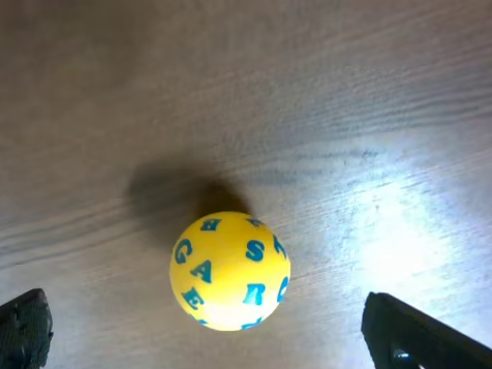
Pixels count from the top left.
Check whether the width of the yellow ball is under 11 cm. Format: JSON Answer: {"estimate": true}
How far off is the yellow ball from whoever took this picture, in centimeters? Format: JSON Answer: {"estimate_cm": 16.2}
